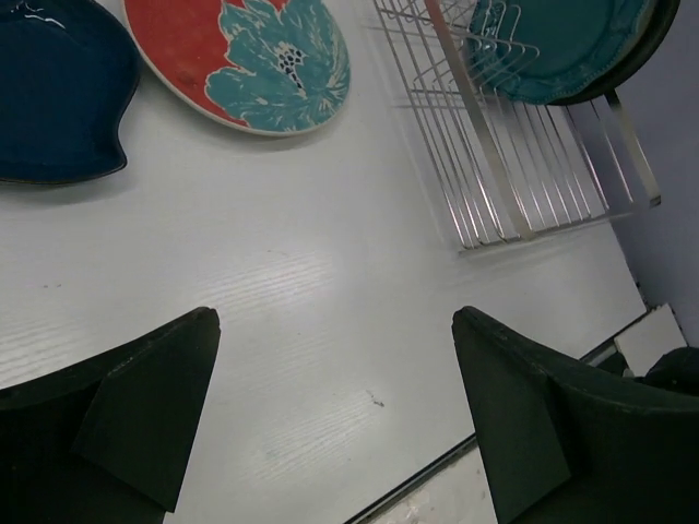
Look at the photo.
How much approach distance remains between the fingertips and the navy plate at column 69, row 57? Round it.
23 centimeters
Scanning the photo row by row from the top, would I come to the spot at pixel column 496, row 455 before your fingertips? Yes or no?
No
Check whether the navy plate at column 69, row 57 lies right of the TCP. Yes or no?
No
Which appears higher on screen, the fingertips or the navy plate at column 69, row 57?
The navy plate at column 69, row 57
